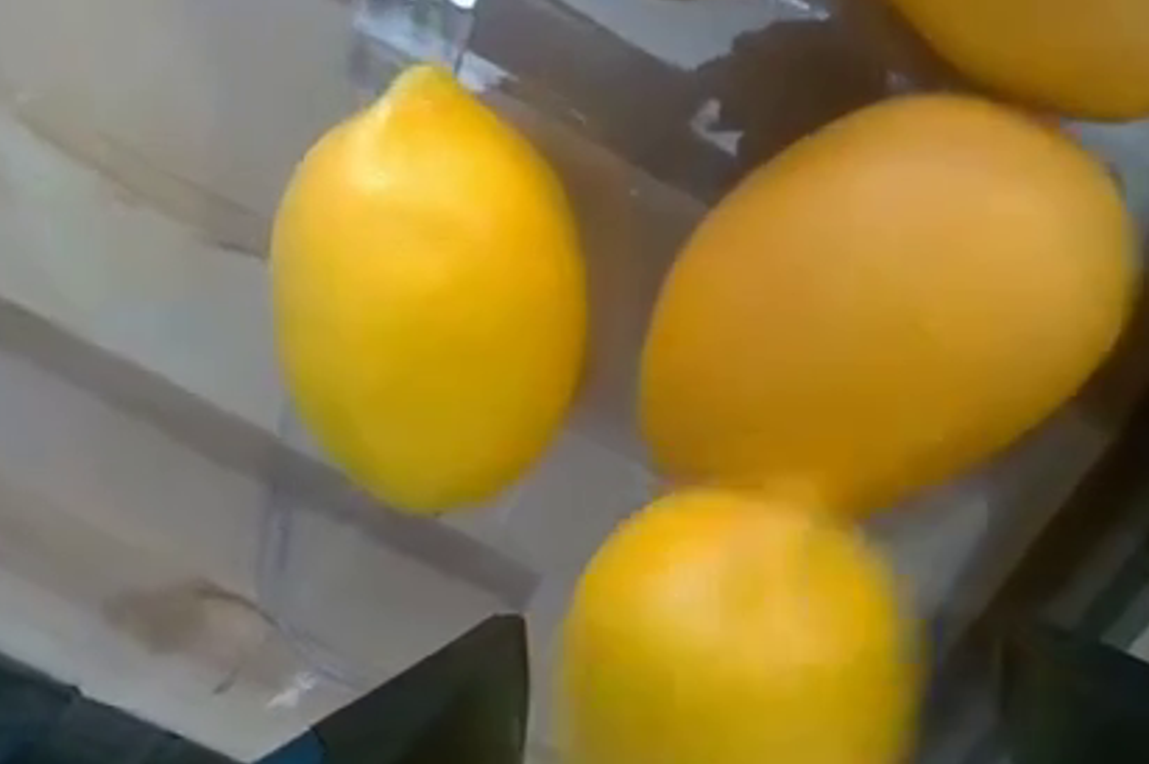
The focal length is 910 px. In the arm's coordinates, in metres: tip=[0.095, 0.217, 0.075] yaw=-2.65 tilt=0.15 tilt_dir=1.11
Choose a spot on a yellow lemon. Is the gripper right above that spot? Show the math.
Yellow lemon: at (732, 678)
Where the gripper would land: (784, 574)
Offset right in the picture ≈ -0.007 m
Offset up in the picture ≈ -0.012 m
Picture right, in the arm's axes = (cos(yaw), sin(yaw)) = (cos(-2.65), sin(-2.65)) = (-0.882, -0.472)
Picture up, in the arm's axes = (-sin(yaw), cos(yaw)) = (0.472, -0.882)
Move = offset right * picture right + offset up * picture up = -0.007 * (-0.882, -0.472) + (-0.012) * (0.472, -0.882) = (0.001, 0.014) m
Goal = tip + move = (0.095, 0.217) + (0.001, 0.014) = (0.096, 0.231) m
Length of the move = sqrt(0.001^2 + 0.014^2) = 0.014 m
Lined up (within 0.02 m)? 0.014 < 0.02, so yes
